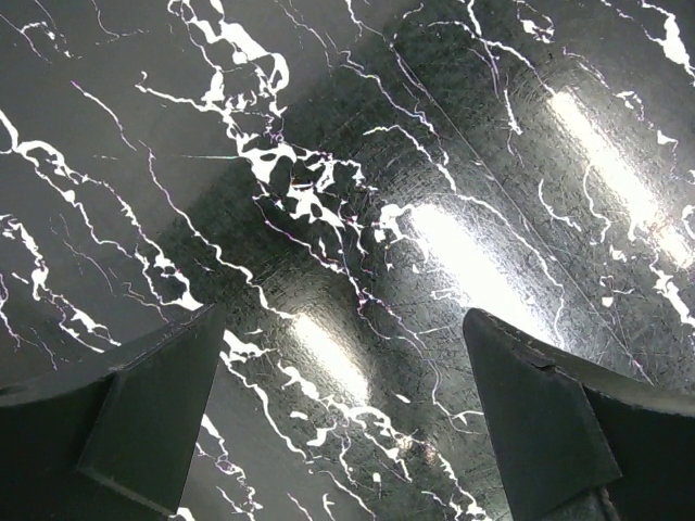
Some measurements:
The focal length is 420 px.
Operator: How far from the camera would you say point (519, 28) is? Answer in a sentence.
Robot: Point (519, 28) lies at roughly 243 millimetres from the camera.
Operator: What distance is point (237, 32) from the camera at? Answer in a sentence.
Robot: Point (237, 32) is at a depth of 245 millimetres.
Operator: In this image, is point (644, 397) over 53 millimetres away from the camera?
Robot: Yes
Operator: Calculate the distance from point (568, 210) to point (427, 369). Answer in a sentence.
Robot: From point (568, 210) to point (427, 369) it is 132 millimetres.
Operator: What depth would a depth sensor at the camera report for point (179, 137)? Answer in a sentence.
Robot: Measured from the camera, point (179, 137) is 254 millimetres away.
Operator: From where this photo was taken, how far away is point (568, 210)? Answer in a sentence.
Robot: Point (568, 210) sits 258 millimetres from the camera.
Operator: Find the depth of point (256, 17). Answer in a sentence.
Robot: The distance from the camera to point (256, 17) comes out to 244 millimetres.
